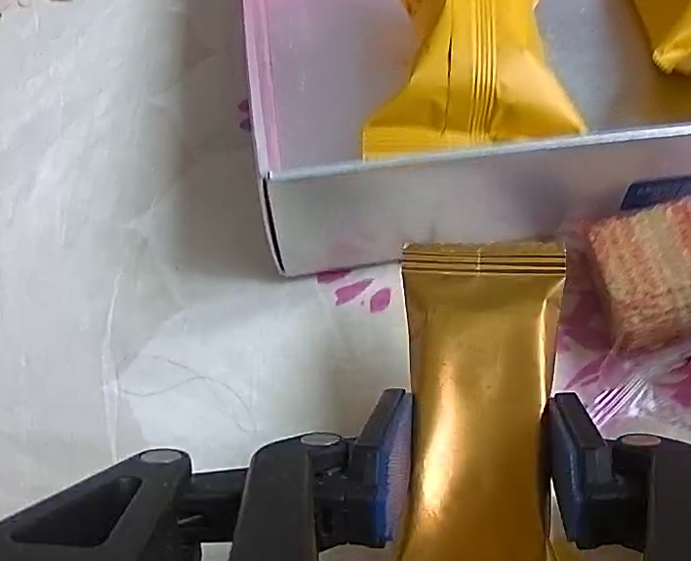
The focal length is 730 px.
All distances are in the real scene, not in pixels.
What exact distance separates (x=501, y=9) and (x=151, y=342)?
0.15 meters

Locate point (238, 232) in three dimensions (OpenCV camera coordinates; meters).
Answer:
(-0.035, -0.015, 0.236)

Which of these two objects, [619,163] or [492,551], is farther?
[619,163]

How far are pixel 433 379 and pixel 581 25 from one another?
0.20m

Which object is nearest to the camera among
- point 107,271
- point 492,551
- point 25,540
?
point 25,540

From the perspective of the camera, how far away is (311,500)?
9.0cm

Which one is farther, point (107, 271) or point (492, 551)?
point (107, 271)

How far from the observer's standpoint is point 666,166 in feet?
0.67

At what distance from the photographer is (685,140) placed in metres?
0.20

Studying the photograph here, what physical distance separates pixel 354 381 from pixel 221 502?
110 mm

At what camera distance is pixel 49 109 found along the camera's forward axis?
272 millimetres

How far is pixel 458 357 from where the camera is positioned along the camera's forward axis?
160 mm

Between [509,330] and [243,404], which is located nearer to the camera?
[509,330]

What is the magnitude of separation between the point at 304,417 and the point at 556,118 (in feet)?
0.39

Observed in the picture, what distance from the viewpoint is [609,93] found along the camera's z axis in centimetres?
26.4

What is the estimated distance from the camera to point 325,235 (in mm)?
210

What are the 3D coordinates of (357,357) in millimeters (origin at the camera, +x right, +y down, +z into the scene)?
(3, 22, 211)

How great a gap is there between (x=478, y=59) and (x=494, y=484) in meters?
0.14

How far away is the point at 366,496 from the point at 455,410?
4.9 centimetres

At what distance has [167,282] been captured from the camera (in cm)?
22.7

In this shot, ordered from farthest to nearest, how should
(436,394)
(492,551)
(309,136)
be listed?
(309,136)
(436,394)
(492,551)

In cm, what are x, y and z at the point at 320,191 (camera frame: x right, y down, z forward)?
(-0.7, -2.3, 19.4)

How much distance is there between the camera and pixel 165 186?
0.25 meters
